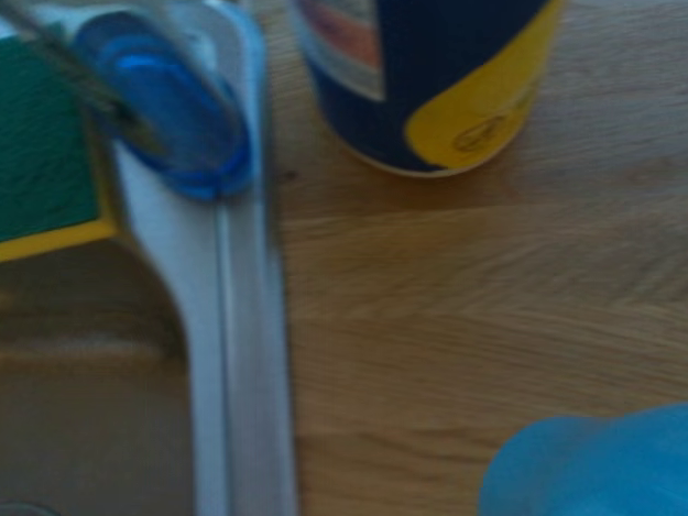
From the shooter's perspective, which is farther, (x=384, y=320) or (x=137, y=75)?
(x=384, y=320)

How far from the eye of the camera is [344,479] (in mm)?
290

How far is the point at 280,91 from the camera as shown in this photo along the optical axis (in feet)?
1.125

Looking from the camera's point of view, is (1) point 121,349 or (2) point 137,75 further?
(1) point 121,349

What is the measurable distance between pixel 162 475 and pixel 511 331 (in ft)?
0.555

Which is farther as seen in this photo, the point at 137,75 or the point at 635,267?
the point at 635,267

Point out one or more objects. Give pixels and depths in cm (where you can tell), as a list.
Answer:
- sink (228, 358): 30.6 cm
- green sponge (39, 138)

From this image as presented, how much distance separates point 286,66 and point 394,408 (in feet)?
0.600

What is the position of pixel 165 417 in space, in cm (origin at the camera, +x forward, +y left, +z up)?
(30.0, 8.1, -7.2)

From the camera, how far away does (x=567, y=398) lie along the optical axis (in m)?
0.293

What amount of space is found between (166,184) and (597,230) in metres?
0.209

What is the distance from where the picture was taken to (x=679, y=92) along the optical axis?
328 mm

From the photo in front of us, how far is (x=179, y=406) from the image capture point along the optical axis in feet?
0.988

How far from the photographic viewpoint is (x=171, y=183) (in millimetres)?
319

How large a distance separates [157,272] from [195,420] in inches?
2.87

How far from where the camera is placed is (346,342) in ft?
1.003

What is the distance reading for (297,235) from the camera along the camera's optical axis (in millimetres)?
321

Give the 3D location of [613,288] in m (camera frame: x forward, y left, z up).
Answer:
(0.305, -0.125, -0.014)
